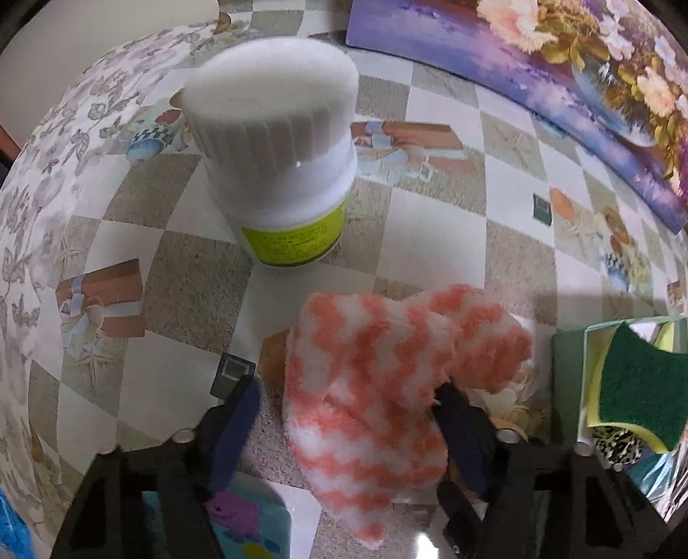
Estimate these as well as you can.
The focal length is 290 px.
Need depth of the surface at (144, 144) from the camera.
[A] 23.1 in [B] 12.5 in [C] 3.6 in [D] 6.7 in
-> [D] 6.7 in
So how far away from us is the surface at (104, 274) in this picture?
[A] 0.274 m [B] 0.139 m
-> [B] 0.139 m
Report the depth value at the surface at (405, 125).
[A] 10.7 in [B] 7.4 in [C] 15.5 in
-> [B] 7.4 in
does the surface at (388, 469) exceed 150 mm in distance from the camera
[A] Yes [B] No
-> [B] No
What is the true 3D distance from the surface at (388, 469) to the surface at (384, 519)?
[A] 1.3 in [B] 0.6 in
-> [A] 1.3 in
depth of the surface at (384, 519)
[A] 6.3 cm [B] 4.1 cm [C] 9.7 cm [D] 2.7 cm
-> [C] 9.7 cm
